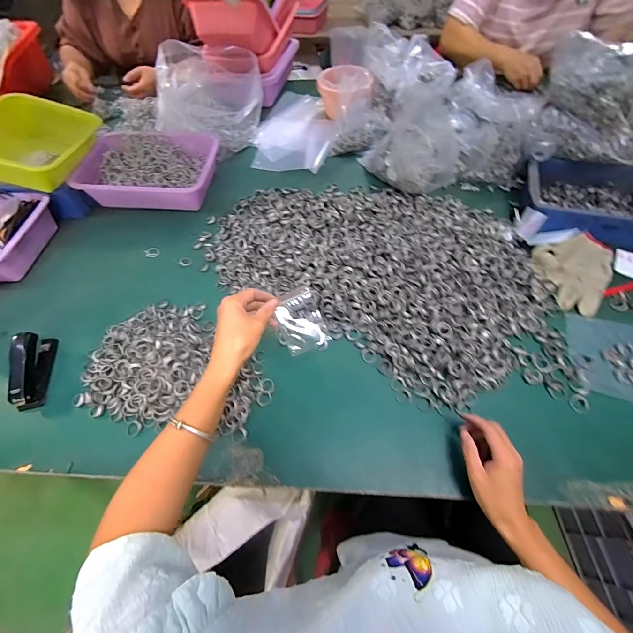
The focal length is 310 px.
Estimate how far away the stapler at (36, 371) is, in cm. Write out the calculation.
Edge pixels: (36, 334), (20, 411)
Physical size ≈ 12.9 cm
Size in the image = √((36 - 20)² + (411 - 334)²) = 79 px
Depth = focal length · physical size / size in the image = 310 · 12.9 / 79 = 50.6 cm
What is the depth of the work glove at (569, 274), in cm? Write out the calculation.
Edge pixels: (582, 233), (582, 316)
Physical size ≈ 15.7 cm
Size in the image = 316 - 233 = 83 px
Depth = focal length · physical size / size in the image = 310 · 15.7 / 83 = 58.6 cm
